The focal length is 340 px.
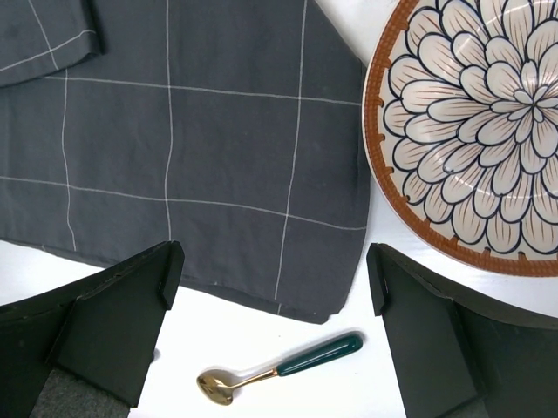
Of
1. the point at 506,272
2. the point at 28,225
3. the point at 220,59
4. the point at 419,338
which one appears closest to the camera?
the point at 419,338

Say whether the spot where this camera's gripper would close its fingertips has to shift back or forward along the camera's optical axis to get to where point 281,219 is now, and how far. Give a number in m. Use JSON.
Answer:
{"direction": "forward", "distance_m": 0.117}

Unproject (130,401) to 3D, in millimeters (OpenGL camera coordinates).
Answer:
(-50, -63, -109)

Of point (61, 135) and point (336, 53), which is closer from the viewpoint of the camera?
point (336, 53)

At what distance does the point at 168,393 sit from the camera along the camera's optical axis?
0.363 metres

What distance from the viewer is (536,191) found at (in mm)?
221

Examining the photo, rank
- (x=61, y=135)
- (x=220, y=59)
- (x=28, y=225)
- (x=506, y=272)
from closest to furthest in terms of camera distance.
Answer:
(x=506, y=272), (x=220, y=59), (x=61, y=135), (x=28, y=225)

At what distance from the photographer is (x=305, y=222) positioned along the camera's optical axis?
0.263m

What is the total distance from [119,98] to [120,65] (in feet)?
0.081

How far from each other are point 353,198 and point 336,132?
0.049 meters

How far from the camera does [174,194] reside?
0.278 meters

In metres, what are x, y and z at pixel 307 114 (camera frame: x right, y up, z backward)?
(0.014, 0.064, -0.239)

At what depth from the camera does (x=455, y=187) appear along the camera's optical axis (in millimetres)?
229

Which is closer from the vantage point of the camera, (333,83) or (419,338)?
(419,338)

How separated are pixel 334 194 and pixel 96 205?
206 millimetres

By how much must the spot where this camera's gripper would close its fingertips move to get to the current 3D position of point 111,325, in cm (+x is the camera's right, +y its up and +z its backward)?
(-4.4, -1.5, 5.3)

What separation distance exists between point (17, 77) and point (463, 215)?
36.2 centimetres

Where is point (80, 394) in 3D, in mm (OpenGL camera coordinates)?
(-51, -46, -83)

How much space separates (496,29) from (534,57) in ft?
0.093

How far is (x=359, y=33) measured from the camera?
222 mm

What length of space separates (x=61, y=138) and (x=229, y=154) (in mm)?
149

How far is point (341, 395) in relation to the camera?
315 mm

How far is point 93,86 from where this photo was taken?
0.880ft

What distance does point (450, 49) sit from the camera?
20.6 centimetres

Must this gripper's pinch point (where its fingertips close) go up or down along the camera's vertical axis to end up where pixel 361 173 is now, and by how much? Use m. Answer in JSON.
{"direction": "up", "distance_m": 0.042}

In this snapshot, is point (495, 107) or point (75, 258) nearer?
point (495, 107)

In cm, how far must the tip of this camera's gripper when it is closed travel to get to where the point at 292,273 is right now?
13.4
